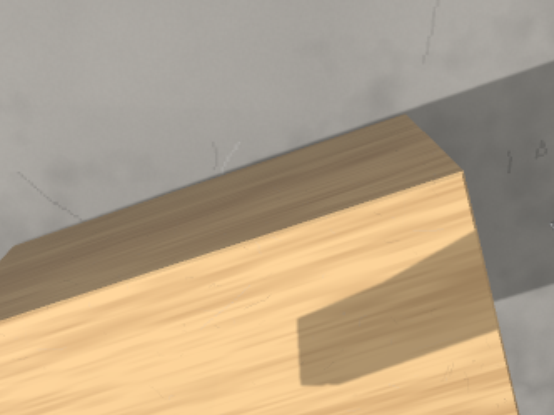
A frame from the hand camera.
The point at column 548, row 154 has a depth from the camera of seven inches.
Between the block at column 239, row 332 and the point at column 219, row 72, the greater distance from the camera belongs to the point at column 219, row 72.
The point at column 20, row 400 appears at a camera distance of five inches.
